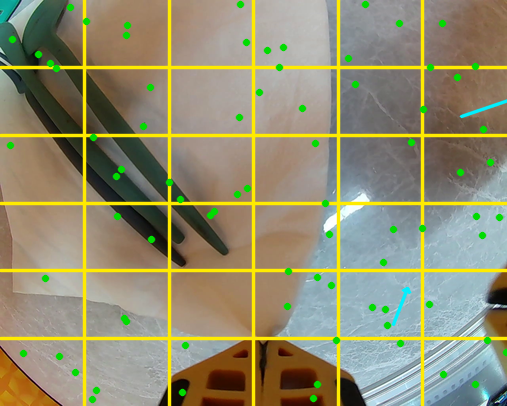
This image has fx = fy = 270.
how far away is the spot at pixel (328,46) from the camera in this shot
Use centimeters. 8.3
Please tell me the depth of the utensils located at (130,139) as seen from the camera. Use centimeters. 9.5
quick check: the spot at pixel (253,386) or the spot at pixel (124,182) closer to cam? spot at pixel (253,386)
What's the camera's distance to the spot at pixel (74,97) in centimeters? 8.9
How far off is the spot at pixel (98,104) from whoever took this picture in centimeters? 8.7
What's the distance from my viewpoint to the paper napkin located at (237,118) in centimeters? 9.4
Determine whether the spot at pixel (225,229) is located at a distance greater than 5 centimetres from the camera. yep
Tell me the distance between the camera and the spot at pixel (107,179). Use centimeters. 9.9
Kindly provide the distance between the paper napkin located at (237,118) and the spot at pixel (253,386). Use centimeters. 8.7
